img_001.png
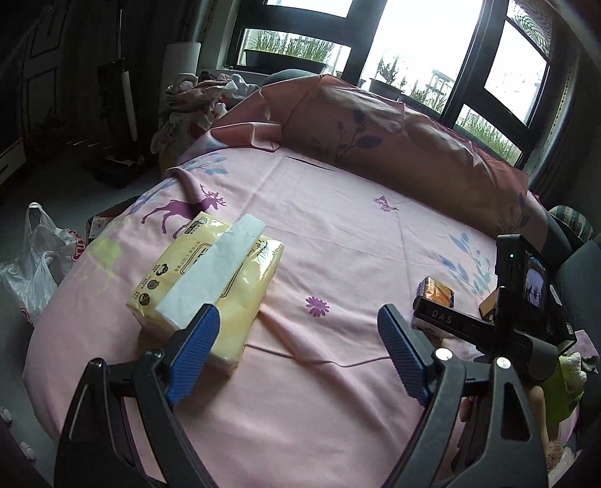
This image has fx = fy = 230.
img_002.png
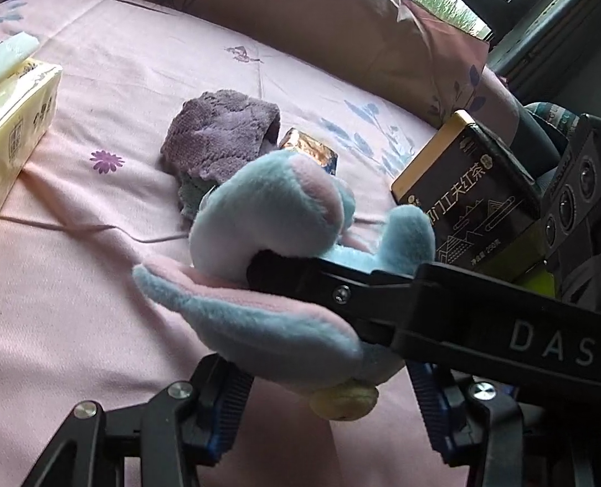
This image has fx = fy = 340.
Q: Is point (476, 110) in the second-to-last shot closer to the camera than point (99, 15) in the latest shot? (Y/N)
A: N
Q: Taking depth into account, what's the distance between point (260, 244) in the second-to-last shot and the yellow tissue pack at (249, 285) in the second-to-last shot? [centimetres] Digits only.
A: 4.5
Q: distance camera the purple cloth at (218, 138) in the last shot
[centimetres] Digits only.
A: 21.2
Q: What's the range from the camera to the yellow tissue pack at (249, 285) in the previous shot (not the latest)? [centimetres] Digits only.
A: 16.6
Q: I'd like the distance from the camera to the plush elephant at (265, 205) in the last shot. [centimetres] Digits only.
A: 8.8
